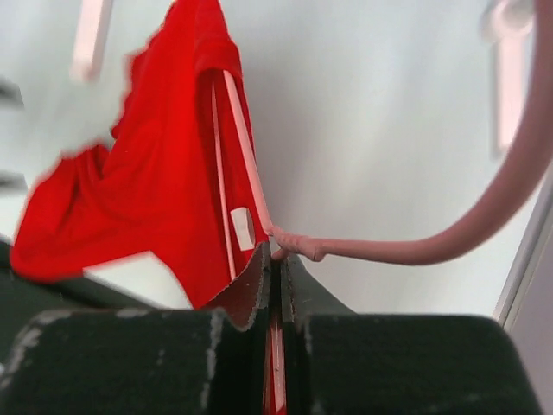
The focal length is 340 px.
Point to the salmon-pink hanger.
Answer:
(246, 156)

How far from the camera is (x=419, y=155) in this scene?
45.1 centimetres

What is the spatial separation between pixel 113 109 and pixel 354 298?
0.422 m

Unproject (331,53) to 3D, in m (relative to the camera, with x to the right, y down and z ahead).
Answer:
(0.070, -0.214, 0.460)

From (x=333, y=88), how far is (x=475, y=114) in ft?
0.635

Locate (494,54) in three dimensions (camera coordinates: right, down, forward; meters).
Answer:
(0.283, -0.205, 0.441)

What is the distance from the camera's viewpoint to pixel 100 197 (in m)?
0.449

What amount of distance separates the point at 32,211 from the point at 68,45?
9.42 inches

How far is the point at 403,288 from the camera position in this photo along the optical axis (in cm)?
44.7

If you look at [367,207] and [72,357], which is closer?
[72,357]

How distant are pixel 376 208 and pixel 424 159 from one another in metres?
0.093

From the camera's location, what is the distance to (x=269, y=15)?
18.31 inches

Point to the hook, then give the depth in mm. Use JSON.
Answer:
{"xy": [276, 254], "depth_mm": 126}

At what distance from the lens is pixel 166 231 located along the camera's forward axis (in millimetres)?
437

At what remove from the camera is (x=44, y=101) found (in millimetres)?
474

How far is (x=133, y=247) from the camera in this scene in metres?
0.455

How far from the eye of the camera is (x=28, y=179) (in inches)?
18.62

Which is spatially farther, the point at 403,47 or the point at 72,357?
the point at 403,47
